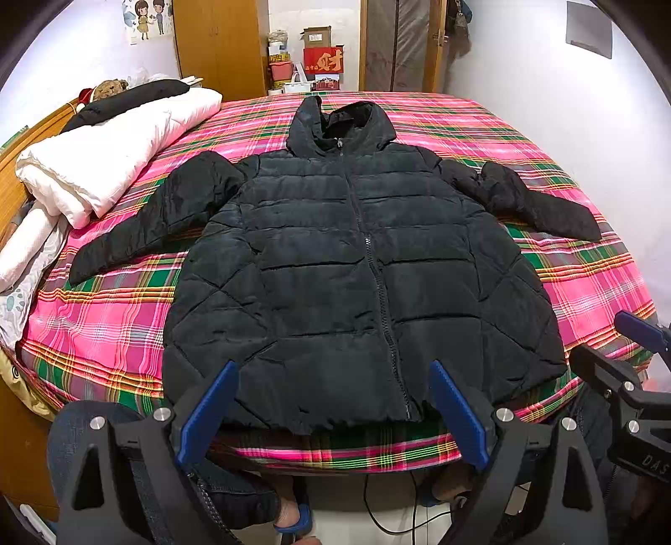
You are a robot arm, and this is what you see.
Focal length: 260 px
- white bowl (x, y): no white bowl visible
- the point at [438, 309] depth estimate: 26.9 centimeters
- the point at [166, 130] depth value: 63.8 centimeters
